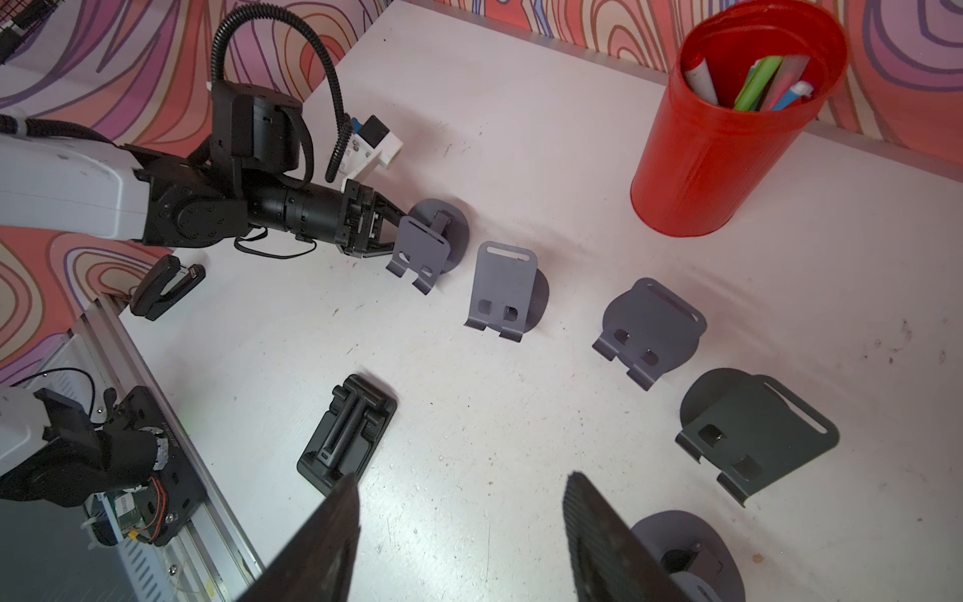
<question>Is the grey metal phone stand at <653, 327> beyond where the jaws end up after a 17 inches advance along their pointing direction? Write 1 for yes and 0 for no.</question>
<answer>0</answer>
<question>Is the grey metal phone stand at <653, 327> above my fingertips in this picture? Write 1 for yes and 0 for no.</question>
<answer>1</answer>
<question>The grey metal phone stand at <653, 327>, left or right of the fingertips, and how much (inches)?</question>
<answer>right: 6.2 inches</answer>
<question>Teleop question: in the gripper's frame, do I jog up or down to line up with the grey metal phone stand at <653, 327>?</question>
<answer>down</answer>
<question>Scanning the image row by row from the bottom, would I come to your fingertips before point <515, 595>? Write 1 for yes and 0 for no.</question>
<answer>0</answer>
